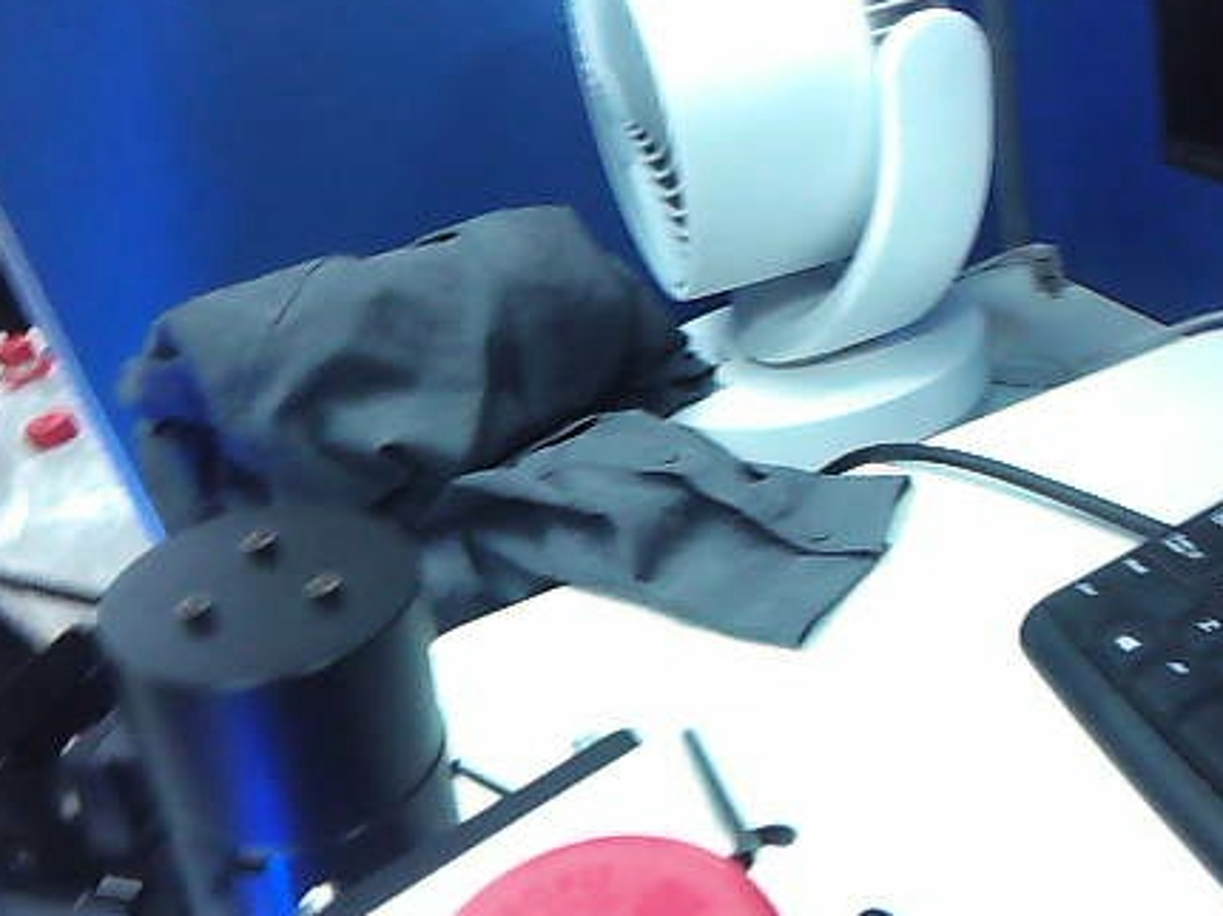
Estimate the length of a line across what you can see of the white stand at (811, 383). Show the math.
Real size ≈ 14.6 cm
Edges: (713, 392), (985, 369)
Size in the image = √((985 − 713)² + (392 − 369)²) = 273 px
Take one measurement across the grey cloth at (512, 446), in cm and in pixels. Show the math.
Real size ≈ 19.3 cm
Edges: (506, 601), (523, 212)
Size in the image = √((523 − 506)² + (601 − 212)²) = 389 px
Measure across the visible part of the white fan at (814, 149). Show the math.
Real size ≈ 20.2 cm
Edges: (621, 205), (990, 99)
Size in the image = √((990 − 621)² + (205 − 99)²) = 384 px
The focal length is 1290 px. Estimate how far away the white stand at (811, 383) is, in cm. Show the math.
Distance from the camera = focal length × real size ÷ size in the image = 1290 × 14.6 ÷ 273 = 69.0 cm
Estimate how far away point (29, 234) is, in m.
0.688
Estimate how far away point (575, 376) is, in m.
0.627
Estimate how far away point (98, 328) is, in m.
0.721
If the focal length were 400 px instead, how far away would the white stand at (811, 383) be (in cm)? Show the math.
Distance from the camera = focal length × real size ÷ size in the image = 400 × 14.6 ÷ 273 = 21.4 cm
